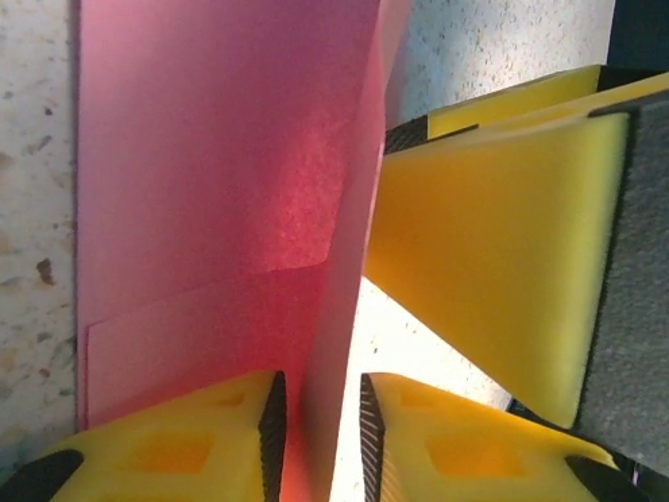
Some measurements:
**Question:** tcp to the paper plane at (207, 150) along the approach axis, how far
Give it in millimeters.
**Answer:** 12

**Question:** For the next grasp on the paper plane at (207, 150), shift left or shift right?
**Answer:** left

